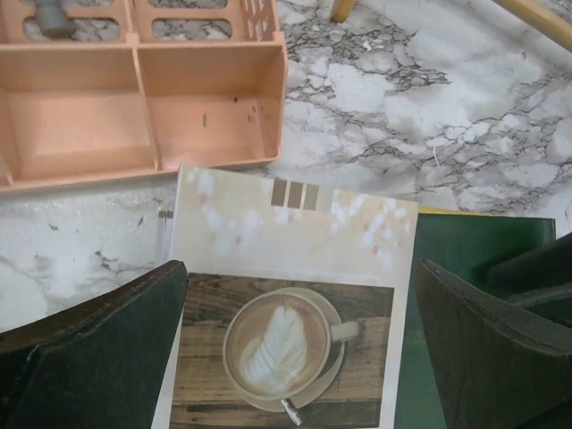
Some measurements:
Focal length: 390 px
farther from viewpoint point x=149, y=46 vs point x=65, y=229 - Point x=65, y=229.
point x=73, y=358 depth from viewpoint - 8.3cm.
camera range to point x=553, y=71 - 39.8cm.
distance from camera to point x=467, y=348 - 9.5cm.
point x=73, y=358–point x=170, y=142 distance - 23.2cm.
point x=170, y=142 depth - 29.6cm.
point x=548, y=116 depth from viewpoint - 39.5cm.
line length point x=149, y=46 to point x=467, y=348 - 20.6cm.
